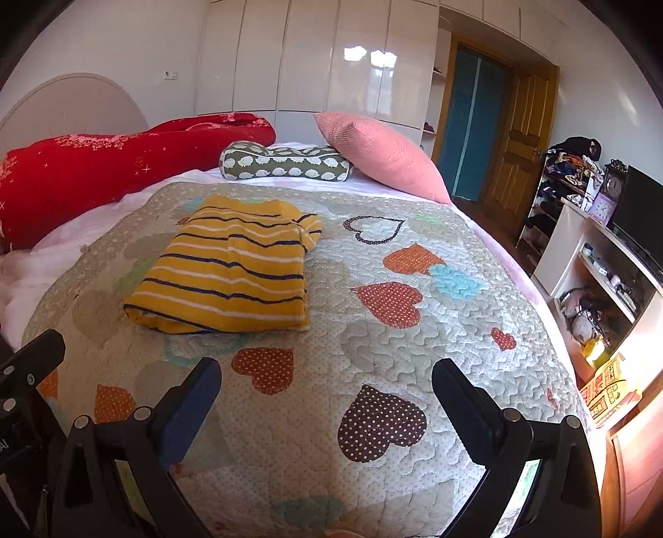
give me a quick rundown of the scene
It's a bedroom with a bed covered by a pale quilt with heart patterns, and a folded yellow striped garment lies on it. Red, green patterned and pink pillows or bolsters sit towards the far end, with glossy white cabinets behind. On the right there's an open wooden door, cluttered shelves and a dark screen, and black gripper fingers show in the foreground.
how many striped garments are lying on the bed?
Just one
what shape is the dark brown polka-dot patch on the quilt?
It's heart-shaped.
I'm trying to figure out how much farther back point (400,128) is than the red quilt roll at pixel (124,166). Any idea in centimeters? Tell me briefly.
131.5 centimeters farther.
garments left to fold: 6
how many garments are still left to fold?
There are 6 garments left to fold.
